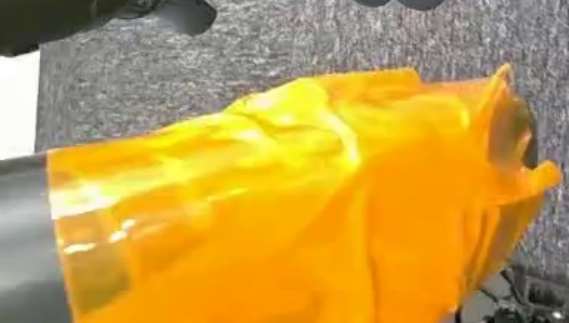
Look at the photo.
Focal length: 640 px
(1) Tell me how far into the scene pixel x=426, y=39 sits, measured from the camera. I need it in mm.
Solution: 566 millimetres, roughly.
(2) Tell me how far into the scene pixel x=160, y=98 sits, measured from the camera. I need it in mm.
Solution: 811 millimetres, roughly.
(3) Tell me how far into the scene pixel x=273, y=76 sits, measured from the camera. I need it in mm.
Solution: 687 millimetres, roughly.
